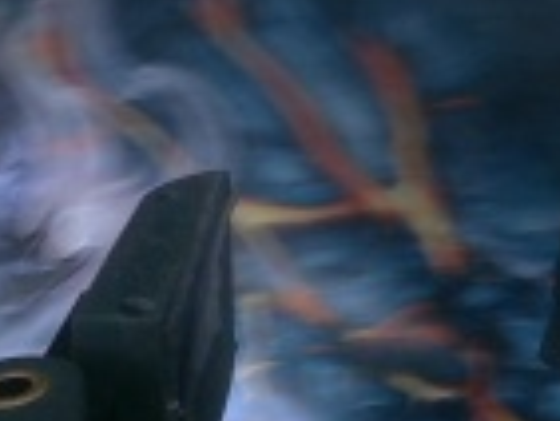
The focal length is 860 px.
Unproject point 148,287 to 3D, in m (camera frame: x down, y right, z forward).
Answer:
(0.007, -0.011, 0.076)

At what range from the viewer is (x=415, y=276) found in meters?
0.138

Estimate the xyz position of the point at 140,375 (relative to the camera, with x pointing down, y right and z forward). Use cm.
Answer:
(1.3, -1.1, 7.0)

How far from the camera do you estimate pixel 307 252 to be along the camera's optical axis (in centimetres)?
14.2

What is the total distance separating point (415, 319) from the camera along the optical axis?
0.138m

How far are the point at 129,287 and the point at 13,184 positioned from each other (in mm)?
89

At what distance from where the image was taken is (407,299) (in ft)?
0.454

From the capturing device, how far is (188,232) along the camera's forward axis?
87mm

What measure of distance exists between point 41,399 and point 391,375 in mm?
81

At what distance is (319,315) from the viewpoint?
14.3 cm

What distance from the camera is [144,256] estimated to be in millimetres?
82

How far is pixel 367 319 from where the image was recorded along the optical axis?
14.0cm

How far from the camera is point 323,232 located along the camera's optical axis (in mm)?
141

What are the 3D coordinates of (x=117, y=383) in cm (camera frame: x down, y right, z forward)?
(1.4, -1.3, 7.0)
